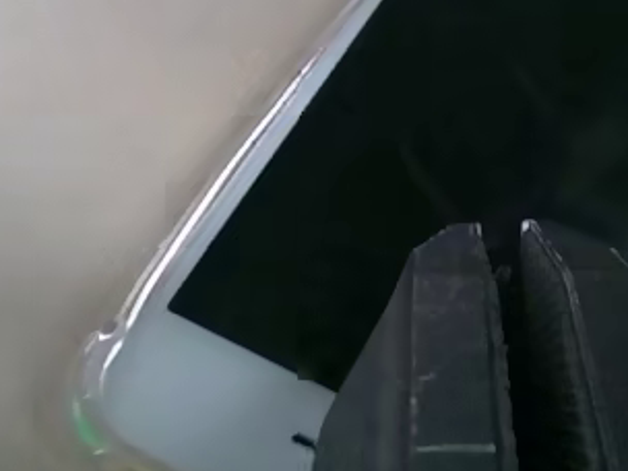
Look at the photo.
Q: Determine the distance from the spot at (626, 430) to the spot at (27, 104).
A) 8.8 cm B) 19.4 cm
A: A
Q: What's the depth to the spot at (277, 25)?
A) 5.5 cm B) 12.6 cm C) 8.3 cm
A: B
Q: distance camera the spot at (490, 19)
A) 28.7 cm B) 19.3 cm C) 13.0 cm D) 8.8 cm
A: C
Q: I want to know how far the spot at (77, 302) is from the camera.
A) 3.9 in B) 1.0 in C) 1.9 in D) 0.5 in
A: A
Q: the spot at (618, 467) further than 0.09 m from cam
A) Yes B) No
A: B
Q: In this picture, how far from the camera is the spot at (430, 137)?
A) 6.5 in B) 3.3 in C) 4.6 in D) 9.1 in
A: C
